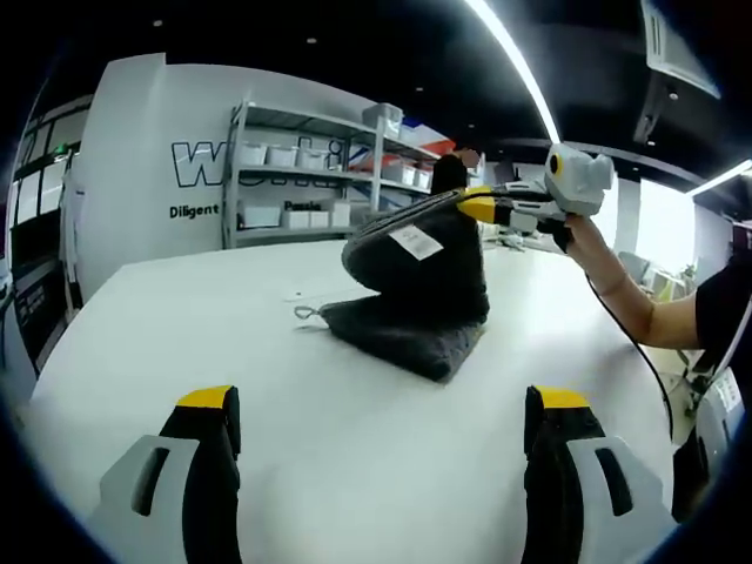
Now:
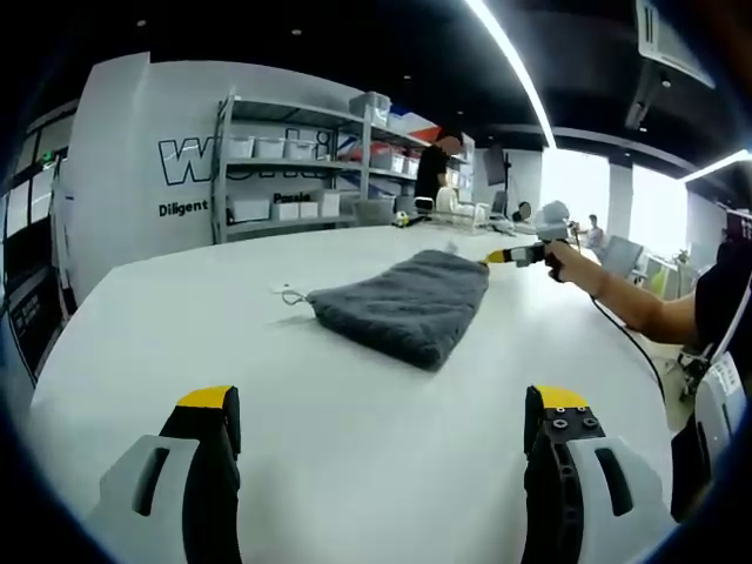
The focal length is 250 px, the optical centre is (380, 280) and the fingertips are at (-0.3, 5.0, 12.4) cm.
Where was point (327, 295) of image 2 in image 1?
[339, 308]
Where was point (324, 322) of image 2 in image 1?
[335, 333]
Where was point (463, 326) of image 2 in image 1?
[473, 340]
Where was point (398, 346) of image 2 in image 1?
[408, 358]
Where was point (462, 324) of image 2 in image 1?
[472, 339]
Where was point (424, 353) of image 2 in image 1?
[435, 366]
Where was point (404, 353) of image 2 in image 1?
[414, 365]
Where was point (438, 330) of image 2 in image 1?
[449, 345]
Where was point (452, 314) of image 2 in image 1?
[462, 329]
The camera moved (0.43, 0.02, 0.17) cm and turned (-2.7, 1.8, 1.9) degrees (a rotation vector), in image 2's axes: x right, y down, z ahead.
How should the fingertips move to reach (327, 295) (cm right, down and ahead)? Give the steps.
In image 1: (339, 308)
Lens distortion: small
Corrected for the turn = (339, 308) rotated by (2.7, -1.8, -1.9) degrees = (332, 298)
Parallax in x = 332 - 327 = 5 px, too small to triangulate
Depth by eye ~ 30.5 cm
Right of the camera = (x - centre x) * depth / focal length = (327 - 380) * 30.5 / 250 = -6.5 cm
Down from the camera = (y - centre y) * depth / focal length = (295 - 280) * 30.5 / 250 = 1.8 cm
Offset = (right, down, depth) - fingertips = (-6.5, 1.8, 30.5) - (-0.3, 5.0, 12.4) = (-6.2, -3.2, 18.1) cm
Would closing now pinch that exact spot? no
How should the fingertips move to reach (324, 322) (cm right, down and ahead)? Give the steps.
In image 1: (335, 333)
Lens distortion: small
Corrected for the turn = (335, 333) rotated by (2.7, -1.8, -1.9) degrees = (329, 323)
Parallax in x = 329 - 324 = 5 px, too small to triangulate
Depth by eye ~ 29.2 cm
Right of the camera ~ -6.7 cm
Down from the camera ~ 5.0 cm
Offset = (right, down, depth) - fingertips = (-6.7, 5.0, 29.2) - (-0.3, 5.0, 12.4) = (-6.4, 0.0, 16.8) cm
Would closing now pinch that exact spot? no
